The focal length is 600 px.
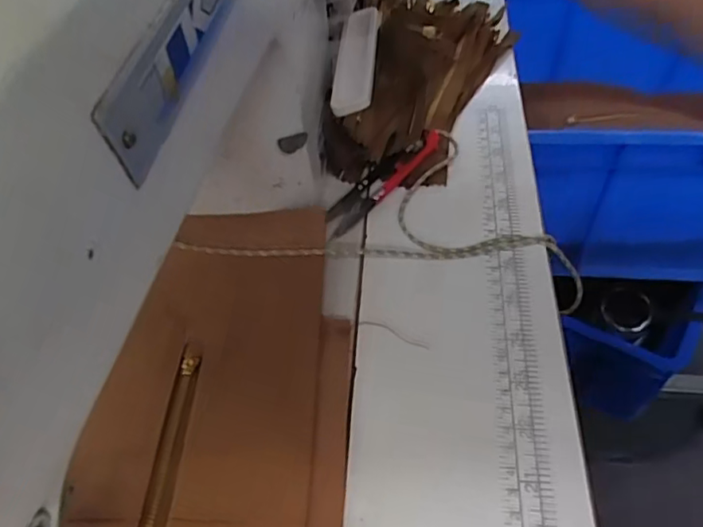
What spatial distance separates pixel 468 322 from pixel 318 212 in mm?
111

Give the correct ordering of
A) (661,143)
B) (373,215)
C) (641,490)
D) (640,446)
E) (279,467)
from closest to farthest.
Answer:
1. (279,467)
2. (373,215)
3. (641,490)
4. (661,143)
5. (640,446)

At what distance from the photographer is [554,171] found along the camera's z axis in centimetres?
56.5

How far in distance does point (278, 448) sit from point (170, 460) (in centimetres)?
5.1

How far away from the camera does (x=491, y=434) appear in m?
0.291

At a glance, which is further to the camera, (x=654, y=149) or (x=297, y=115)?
(x=654, y=149)

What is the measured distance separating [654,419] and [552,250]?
2.688 ft

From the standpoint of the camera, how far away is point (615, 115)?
698 mm

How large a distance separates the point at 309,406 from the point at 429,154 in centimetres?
19.1

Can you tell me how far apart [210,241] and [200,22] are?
0.189 meters

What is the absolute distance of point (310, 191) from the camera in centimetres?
37.3

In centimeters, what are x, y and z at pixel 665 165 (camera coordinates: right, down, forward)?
(28.2, -8.8, 53.3)

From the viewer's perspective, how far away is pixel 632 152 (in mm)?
522

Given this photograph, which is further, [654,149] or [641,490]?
[654,149]

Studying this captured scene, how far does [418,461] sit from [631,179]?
39.3cm

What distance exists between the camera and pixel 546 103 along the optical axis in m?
0.719

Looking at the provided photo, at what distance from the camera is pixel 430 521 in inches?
10.56

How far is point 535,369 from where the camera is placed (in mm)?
312

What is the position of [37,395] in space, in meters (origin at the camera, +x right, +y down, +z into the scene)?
(-0.065, 0.027, 0.125)

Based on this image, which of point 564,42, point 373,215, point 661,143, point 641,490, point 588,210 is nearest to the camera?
point 373,215

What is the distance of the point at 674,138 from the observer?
0.507 meters

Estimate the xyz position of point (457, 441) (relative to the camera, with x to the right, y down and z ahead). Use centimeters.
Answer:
(5.1, 8.6, 29.0)

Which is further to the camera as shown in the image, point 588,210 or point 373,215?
point 588,210
